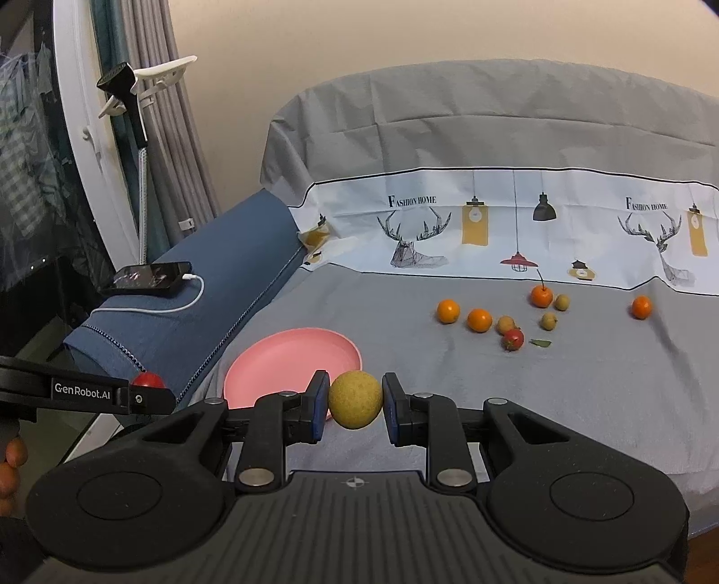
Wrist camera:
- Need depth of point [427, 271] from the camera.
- 68.2 centimetres.
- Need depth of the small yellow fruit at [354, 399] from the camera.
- 12.0 centimetres.
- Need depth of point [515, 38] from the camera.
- 61.2 centimetres.
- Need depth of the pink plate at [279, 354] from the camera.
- 51.9 centimetres.
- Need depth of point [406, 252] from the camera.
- 74.7 centimetres.
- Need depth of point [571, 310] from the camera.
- 49.4 centimetres.
